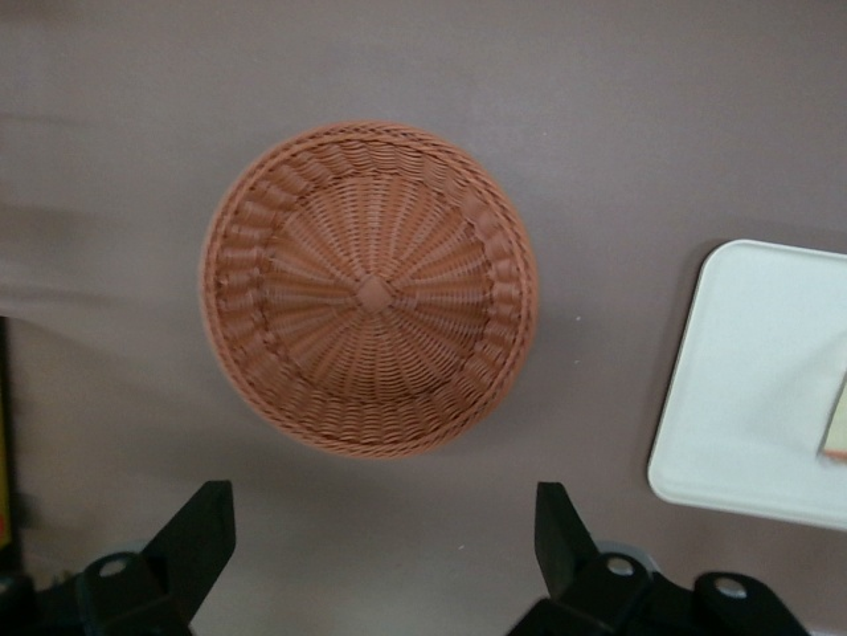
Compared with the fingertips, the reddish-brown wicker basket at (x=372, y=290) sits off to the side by 1.5 in to the left.
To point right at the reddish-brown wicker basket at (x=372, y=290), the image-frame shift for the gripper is up.
